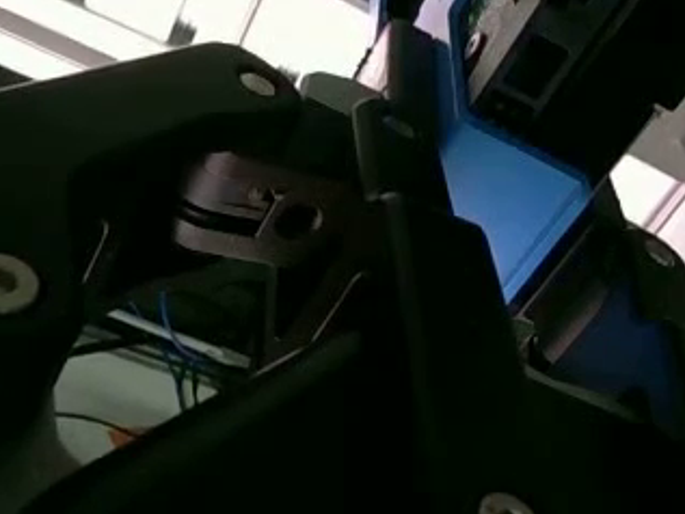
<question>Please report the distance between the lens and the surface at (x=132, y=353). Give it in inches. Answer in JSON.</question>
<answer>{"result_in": 54.1}</answer>
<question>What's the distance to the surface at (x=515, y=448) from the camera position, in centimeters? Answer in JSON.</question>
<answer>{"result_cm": 7.2}</answer>
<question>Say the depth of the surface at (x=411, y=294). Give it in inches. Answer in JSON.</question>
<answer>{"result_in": 3.2}</answer>
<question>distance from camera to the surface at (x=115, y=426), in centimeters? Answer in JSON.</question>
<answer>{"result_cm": 146.5}</answer>
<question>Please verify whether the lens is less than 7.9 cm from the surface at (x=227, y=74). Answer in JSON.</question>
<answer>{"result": false}</answer>
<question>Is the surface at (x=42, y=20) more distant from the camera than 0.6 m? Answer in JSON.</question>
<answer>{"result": false}</answer>
